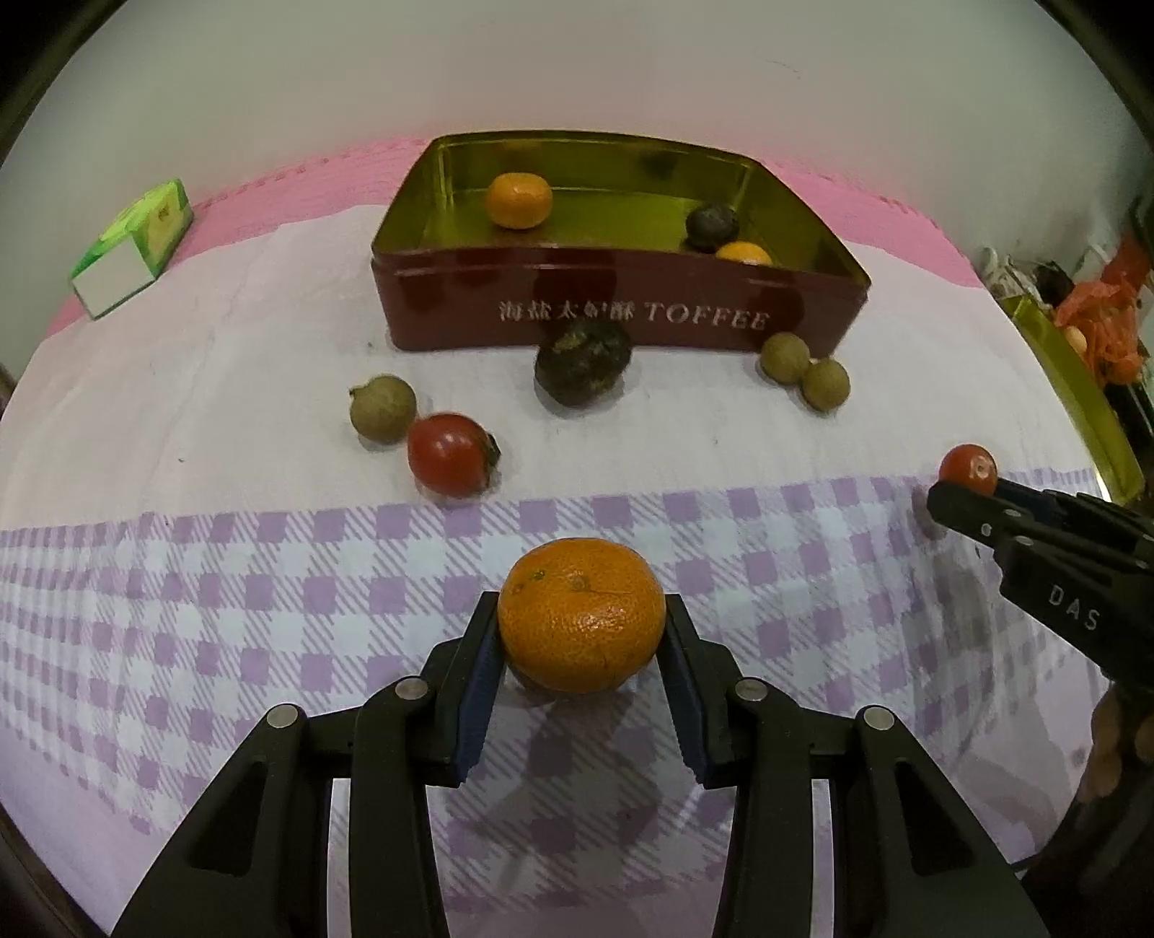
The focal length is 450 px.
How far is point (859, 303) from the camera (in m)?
0.175
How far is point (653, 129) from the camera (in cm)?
34.5
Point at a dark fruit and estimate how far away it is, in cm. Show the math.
Position in the image: (583, 361)
Edge pixels: (544, 390), (625, 330)
Span in the image = sqrt((625 - 544)^2 + (390 - 330)^2) = 101 px
Actual span: about 3.8 cm
Distance = focal length * actual span / span in the image = 450 * 3.8 / 101 = 16.9 cm
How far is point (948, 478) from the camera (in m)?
0.142
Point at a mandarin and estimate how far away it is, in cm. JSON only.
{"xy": [581, 614], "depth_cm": 9.6}
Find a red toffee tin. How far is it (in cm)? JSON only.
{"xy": [621, 311], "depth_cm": 17.7}
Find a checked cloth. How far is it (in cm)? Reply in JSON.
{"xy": [217, 621], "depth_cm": 11.8}
